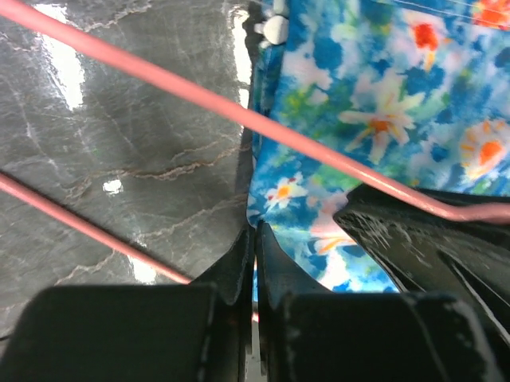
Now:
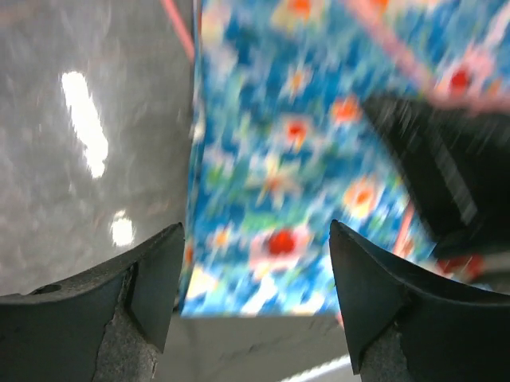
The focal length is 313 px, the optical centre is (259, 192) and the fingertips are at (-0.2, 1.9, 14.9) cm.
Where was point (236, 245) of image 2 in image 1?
[300, 202]
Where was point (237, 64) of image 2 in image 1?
out of view
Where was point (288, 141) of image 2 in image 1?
[415, 56]
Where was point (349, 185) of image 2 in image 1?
[464, 133]
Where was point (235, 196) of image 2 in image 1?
[318, 136]
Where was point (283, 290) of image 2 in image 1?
[356, 280]
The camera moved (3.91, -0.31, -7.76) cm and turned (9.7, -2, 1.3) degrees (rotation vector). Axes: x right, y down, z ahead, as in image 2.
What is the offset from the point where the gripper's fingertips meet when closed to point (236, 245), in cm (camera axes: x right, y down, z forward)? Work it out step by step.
In image 1: (300, 202)
Lens distortion: small
With the camera's turn undone = (300, 202) rotated by (-9.7, 2, -1.3) degrees = (313, 255)
Shift in x = 313 - 236 = 77 px
Pixels from centre = 313 - 259 = 54 px
Depth = (focal length * move right - pixels from centre * move ahead) / shift = (313 * 3.91 - 54 * (-7.76)) / 77 = (1223.83 - (-419.04)) / 77 = 1642.87 / 77 = 21.3 cm
Right of the camera = (x - centre x) * depth / focal length = (236 - 259) * 21.3 / 313 = -1.6 cm
Down from the camera = (y - centre y) * depth / focal length = (245 - 192) * 21.3 / 313 = 3.6 cm
From the fingertips = (right, down, depth) - fingertips = (-1.6, 3.6, 21.3) - (-0.2, 1.9, 14.9) = (-1.4, 1.7, 6.4) cm
Between the fingers? no
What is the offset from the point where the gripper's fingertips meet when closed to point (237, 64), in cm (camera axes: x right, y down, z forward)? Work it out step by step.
In image 1: out of view, so can't triangulate
Estimated depth ~ 18.2 cm
Right of the camera = (x - centre x) * depth / focal length = (237 - 259) * 18.2 / 313 = -1.3 cm
Down from the camera = (y - centre y) * depth / focal length = (64 - 192) * 18.2 / 313 = -7.4 cm
From the fingertips = (right, down, depth) - fingertips = (-1.3, -7.4, 18.2) - (-0.2, 1.9, 14.9) = (-1.1, -9.3, 3.3) cm
Between the fingers? no
